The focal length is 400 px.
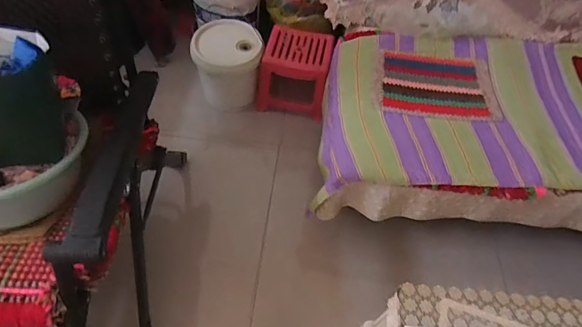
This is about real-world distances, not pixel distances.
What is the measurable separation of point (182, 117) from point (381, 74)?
90.2 centimetres

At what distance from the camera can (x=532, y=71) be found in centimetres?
126.5

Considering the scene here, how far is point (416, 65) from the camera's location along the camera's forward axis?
126.9cm

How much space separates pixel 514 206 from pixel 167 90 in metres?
1.37

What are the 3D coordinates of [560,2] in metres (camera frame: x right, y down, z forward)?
(0.855, -0.512, 1.261)

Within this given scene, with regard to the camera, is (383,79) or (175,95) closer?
(383,79)

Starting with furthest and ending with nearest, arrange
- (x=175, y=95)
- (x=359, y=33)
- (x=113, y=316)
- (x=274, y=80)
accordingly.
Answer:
(x=175, y=95)
(x=274, y=80)
(x=359, y=33)
(x=113, y=316)

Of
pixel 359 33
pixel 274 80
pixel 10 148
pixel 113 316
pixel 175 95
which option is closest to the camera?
pixel 10 148

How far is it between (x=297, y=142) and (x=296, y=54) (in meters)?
0.33

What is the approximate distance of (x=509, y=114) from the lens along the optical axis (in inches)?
45.23

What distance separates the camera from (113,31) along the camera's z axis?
0.91 metres

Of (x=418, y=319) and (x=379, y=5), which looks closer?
(x=418, y=319)

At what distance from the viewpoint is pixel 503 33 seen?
52.62 inches

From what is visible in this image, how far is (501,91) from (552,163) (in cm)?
27.2

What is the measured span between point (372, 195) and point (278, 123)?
0.64 meters

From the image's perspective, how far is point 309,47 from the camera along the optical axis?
4.949ft

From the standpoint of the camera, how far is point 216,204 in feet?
5.76

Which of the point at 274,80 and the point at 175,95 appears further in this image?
the point at 175,95

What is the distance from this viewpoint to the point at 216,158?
1724 millimetres

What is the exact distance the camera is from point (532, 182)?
1032 mm

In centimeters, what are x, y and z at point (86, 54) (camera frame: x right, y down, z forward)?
(-49.9, -26.6, 96.8)

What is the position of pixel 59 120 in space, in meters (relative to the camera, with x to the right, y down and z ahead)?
(-0.466, -0.087, 0.799)

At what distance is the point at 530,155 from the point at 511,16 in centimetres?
52.8
